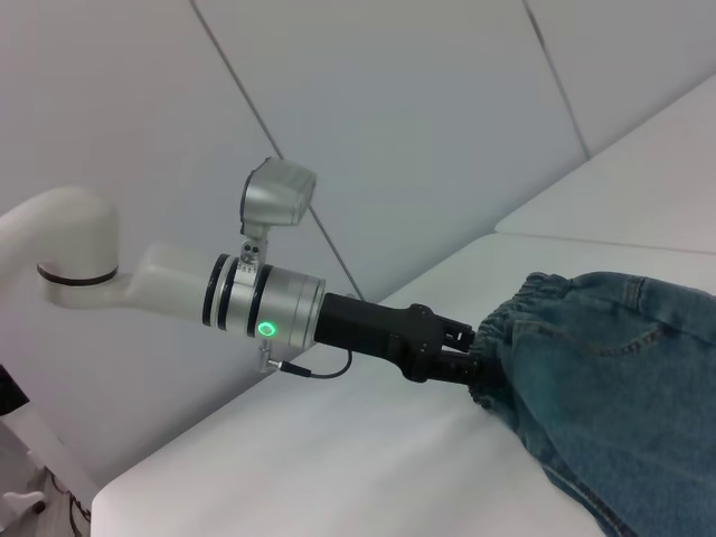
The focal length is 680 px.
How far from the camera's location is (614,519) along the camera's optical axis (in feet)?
1.275

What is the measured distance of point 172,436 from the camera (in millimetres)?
918

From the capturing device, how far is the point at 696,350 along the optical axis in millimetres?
483

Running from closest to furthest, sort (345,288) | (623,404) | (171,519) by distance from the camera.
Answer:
(623,404) → (171,519) → (345,288)

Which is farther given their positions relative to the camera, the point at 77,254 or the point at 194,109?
the point at 194,109

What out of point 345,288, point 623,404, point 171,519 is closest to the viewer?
point 623,404

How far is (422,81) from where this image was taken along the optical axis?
3.096ft

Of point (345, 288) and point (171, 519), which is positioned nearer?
point (171, 519)

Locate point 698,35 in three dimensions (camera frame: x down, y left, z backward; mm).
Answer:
(-377, -533, -1094)

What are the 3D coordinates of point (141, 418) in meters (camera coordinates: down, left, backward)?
(0.196, 0.295, -0.899)

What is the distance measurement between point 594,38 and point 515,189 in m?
0.252

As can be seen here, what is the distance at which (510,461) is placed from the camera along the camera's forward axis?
0.495 metres

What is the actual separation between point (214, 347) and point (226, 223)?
0.170 m

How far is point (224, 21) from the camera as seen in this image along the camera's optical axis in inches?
32.78

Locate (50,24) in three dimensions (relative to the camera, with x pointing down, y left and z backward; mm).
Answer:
(-276, 352, -765)

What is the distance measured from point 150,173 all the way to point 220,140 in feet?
0.315

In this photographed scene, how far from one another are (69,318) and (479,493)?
0.575m

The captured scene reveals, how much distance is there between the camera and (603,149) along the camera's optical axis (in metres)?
1.076

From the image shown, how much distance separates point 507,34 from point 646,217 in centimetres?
36.5

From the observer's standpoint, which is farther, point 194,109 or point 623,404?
point 194,109

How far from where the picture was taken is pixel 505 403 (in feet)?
1.815

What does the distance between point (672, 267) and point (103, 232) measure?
19.60 inches

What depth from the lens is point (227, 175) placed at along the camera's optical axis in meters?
0.869
